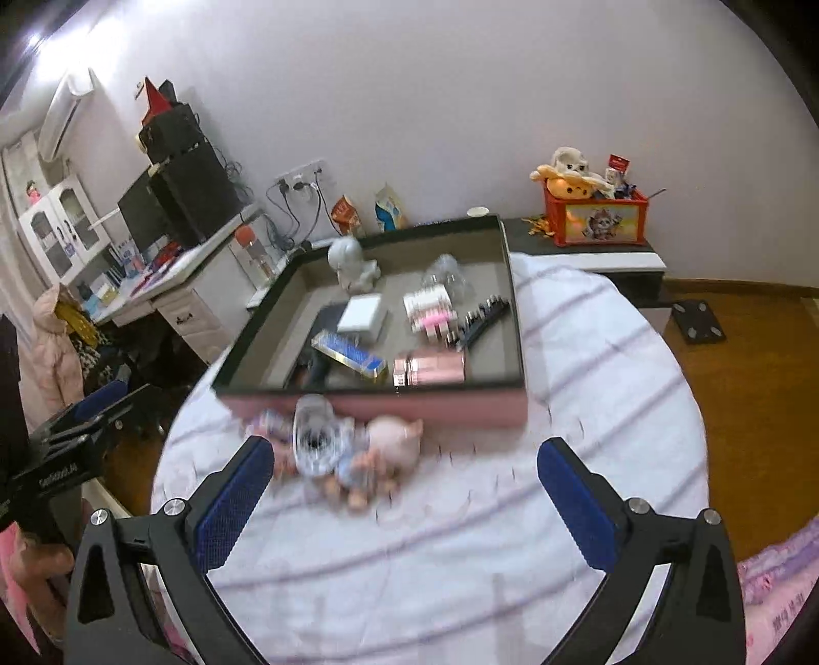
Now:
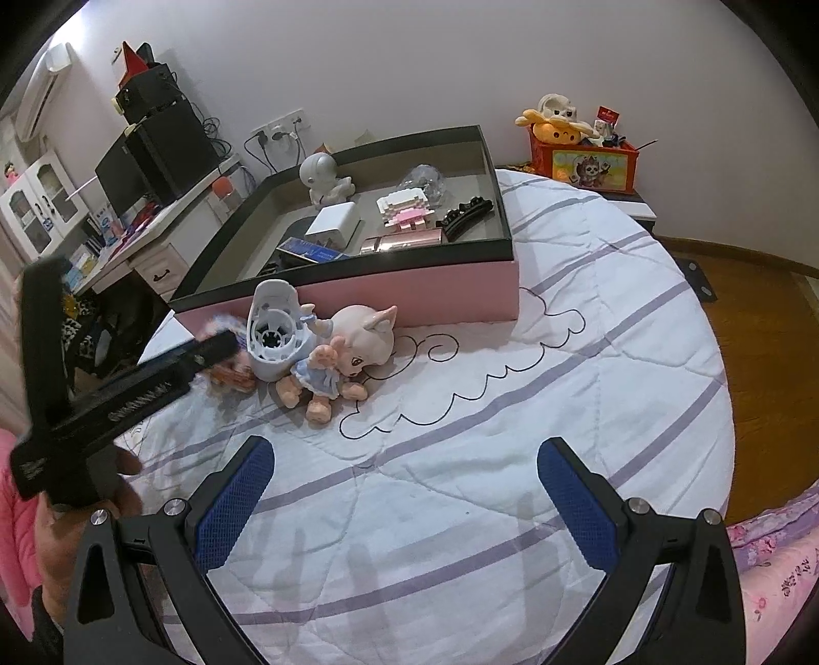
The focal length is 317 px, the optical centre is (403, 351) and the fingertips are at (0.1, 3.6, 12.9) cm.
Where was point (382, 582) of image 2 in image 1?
[407, 637]
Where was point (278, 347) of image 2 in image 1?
[320, 449]
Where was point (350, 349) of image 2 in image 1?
[384, 460]
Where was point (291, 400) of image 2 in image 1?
[332, 493]
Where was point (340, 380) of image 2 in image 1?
[375, 477]
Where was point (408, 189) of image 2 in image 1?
[432, 288]
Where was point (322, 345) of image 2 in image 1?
[360, 457]
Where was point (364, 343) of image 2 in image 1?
[396, 456]
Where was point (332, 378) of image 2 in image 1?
[369, 478]
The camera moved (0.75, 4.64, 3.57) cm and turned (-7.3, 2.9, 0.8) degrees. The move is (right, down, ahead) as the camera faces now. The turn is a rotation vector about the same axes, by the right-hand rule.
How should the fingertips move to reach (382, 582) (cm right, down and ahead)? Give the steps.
Match in image 1: (407, 637)
Lens distortion: too large to triangulate
Depth ≈ 11.8 cm
Right of the camera ≈ -1.0 cm
Down from the camera ≈ 10.8 cm
From the fingertips = (right, down, depth) - fingertips = (-1.0, 10.8, 11.8) - (0.1, 3.6, 12.9) = (-1.1, 7.2, -1.1) cm
Between the fingers? no
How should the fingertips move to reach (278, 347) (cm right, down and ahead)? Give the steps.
Match in image 1: (320, 449)
Lens distortion: too large to triangulate
Depth ≈ 17.8 cm
Right of the camera ≈ -7.4 cm
Down from the camera ≈ -0.2 cm
From the fingertips = (right, down, depth) - fingertips = (-7.4, -0.2, 17.8) - (0.1, 3.6, 12.9) = (-7.5, -3.8, 4.9) cm
Between the fingers? no
